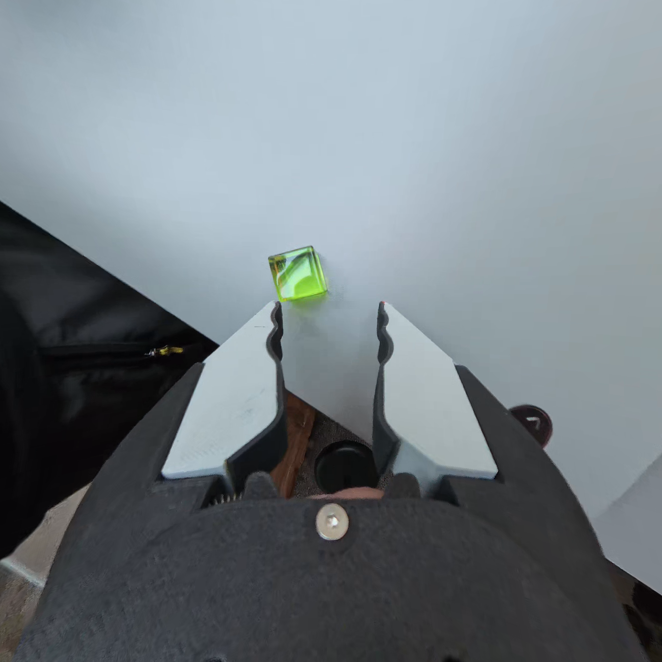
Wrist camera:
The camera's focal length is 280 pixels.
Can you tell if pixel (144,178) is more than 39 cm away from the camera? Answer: nope
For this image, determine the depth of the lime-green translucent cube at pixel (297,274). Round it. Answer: The depth is 15 cm.
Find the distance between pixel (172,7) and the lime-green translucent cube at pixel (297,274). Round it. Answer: About 16 cm.
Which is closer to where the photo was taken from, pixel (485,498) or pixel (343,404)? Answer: The nearer one is pixel (485,498).
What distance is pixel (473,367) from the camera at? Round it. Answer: About 17 cm from the camera.
